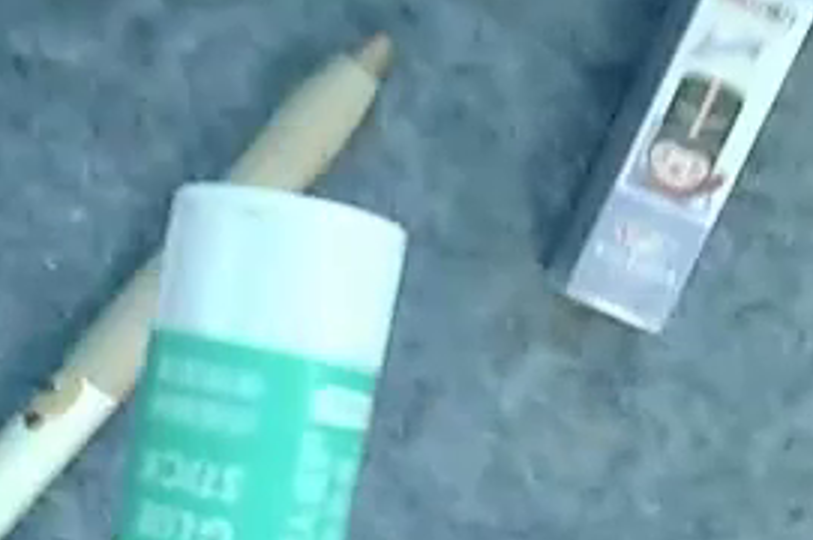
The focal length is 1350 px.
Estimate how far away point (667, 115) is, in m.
0.195
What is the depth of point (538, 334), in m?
0.216
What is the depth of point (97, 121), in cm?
20.9
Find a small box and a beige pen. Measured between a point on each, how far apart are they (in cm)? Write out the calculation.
Small box: pixel (694, 112), depth ≈ 19.5 cm
Beige pen: pixel (1, 472), depth ≈ 20.9 cm
Difference across the image ≈ 11.5 cm
Depth difference = 20.9 - 19.5 = 1.4 cm
Total distance = sqrt(difference across the image^2 + depth difference^2) = sqrt(11.5^2 + 1.4^2) = 11.6 cm
